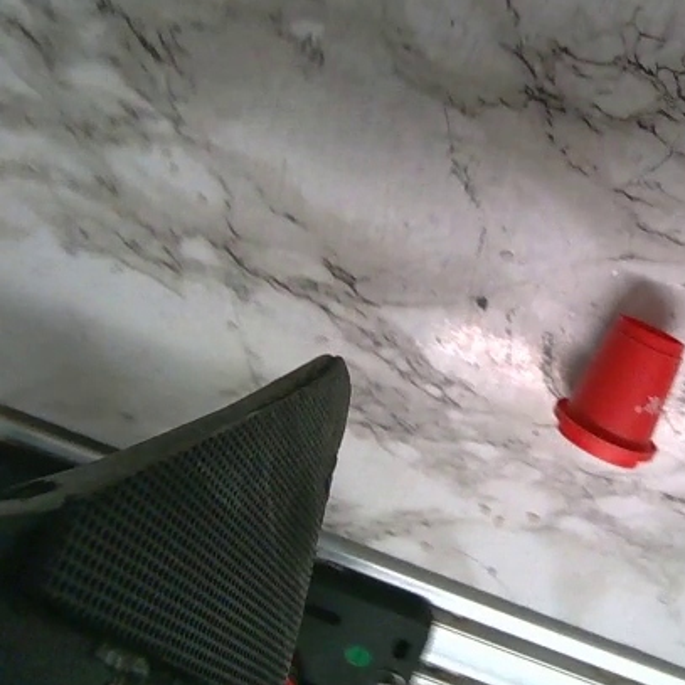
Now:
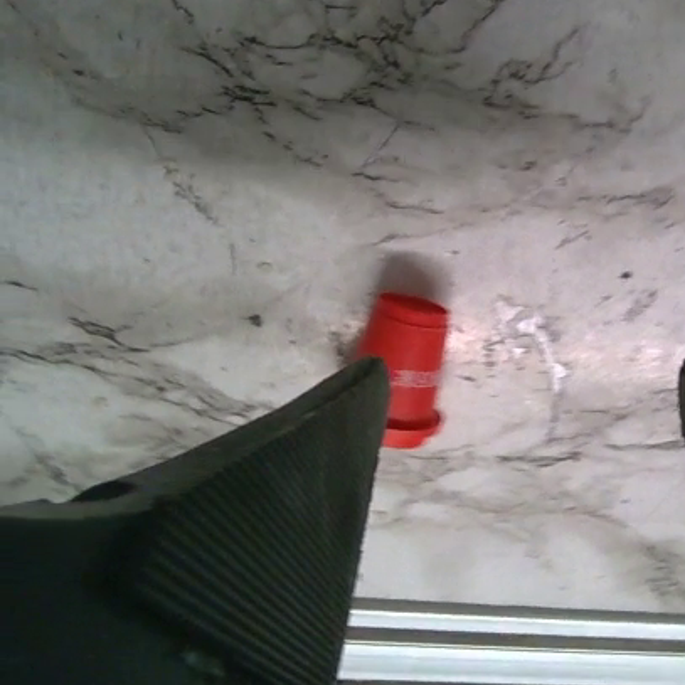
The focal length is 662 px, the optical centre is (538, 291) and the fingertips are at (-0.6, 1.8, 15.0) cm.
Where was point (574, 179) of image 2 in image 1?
out of view
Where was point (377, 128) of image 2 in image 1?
[651, 153]
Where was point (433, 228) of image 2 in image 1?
[672, 257]
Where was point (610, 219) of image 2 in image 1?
out of view
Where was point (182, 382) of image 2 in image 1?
[397, 342]
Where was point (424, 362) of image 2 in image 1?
[654, 387]
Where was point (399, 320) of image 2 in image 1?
[636, 339]
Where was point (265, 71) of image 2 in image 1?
[566, 79]
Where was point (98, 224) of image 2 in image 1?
[376, 182]
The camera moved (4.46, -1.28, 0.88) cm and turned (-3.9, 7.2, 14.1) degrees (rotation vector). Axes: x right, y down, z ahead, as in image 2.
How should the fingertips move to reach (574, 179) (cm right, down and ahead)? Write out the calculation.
Same point in image 1: out of view, so can't triangulate
Estimated depth ≈ 21.0 cm
Right of the camera = (x - centre x) × depth / focal length = (574 - 538) × 21.0 / 662 = 1.1 cm
Down from the camera = (y - centre y) × depth / focal length = (179 - 291) × 21.0 / 662 = -3.6 cm
Offset = (right, down, depth) - fingertips = (1.1, -3.6, 21.0) - (-0.6, 1.8, 15.0) = (1.7, -5.4, 6.0) cm
Between the fingers? no
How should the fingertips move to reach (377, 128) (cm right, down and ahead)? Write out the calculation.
Same point in image 1: (651, 153)
Lens distortion: small
With the camera's turn undone = (651, 153) rotated by (3.9, -7.2, -14.1) degrees = (526, 94)
Shift in x = 526 - 377 = 149 px
Pixels from centre = 526 - 538 = -12 px
Depth = (focal length × move right - pixels from centre × move ahead) / shift = (662 × 4.46 - (-12) × 0.88) / 149 = (2952.52 - (-10.56)) / 149 = 2963.08 / 149 = 19.9 cm
Right of the camera = (x - centre x) × depth / focal length = (377 - 538) × 19.9 / 662 = -4.8 cm
Down from the camera = (y - centre y) × depth / focal length = (128 - 291) × 19.9 / 662 = -4.9 cm
Offset = (right, down, depth) - fingertips = (-4.8, -4.9, 19.9) - (-0.6, 1.8, 15.0) = (-4.2, -6.7, 4.9) cm
Between the fingers? no
